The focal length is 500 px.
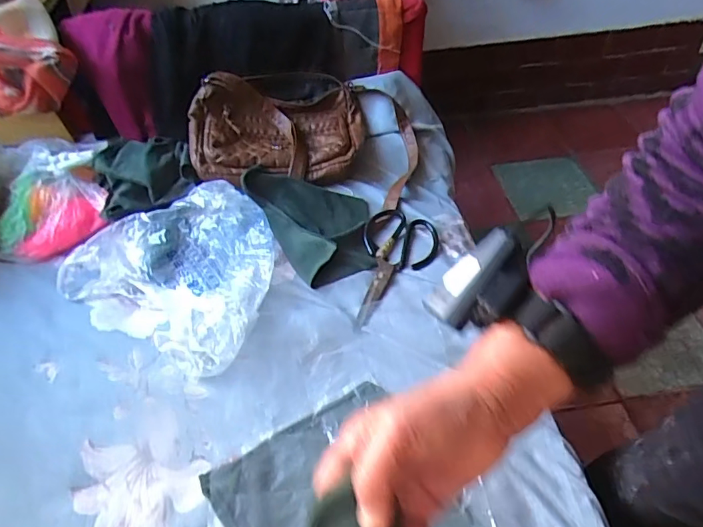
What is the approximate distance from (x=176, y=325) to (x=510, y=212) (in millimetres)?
1333

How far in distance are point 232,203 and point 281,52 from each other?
35.1 centimetres

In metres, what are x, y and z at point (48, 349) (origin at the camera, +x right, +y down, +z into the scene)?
(-0.414, 0.117, 0.681)

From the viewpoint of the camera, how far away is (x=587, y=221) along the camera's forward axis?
1.039 feet

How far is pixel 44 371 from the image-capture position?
65.6 centimetres

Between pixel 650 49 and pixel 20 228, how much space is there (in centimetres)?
210.4

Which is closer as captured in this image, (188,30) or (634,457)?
(634,457)

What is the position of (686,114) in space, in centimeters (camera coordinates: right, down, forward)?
(19.2, -8.6, 28.5)

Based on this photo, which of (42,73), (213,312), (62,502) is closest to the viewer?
(62,502)

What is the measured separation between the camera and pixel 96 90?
34.31 inches

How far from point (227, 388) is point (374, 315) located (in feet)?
0.713

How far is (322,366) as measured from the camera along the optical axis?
25.27 inches

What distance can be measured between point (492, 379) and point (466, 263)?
0.073 meters

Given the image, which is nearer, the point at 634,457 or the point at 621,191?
the point at 621,191

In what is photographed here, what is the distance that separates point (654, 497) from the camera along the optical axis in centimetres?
53.4

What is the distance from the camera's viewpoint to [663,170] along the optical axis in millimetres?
296

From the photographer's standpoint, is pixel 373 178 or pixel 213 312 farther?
pixel 373 178

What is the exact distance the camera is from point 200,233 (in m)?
0.762

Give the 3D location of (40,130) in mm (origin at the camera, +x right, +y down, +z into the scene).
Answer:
(-558, -239, 894)

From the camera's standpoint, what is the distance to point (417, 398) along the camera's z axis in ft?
0.912

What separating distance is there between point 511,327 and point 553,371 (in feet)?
0.111

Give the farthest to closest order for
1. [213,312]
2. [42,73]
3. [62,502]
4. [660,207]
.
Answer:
[42,73] > [213,312] > [62,502] > [660,207]

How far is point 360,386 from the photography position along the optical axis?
62.0cm
